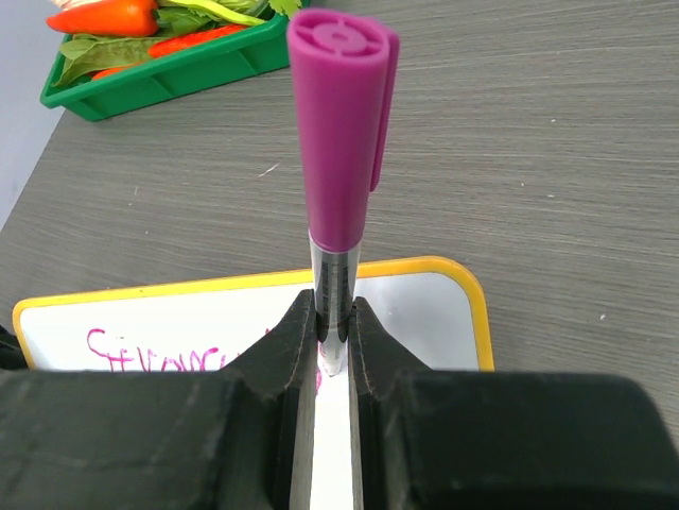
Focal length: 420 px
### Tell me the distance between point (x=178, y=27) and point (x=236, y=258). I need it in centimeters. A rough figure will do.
27 cm

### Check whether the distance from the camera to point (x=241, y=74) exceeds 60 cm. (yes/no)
No

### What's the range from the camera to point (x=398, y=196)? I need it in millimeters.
348 mm

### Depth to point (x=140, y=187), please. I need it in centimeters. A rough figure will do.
49 cm

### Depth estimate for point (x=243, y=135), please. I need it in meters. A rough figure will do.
0.45 m

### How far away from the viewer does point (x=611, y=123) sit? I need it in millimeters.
298 mm

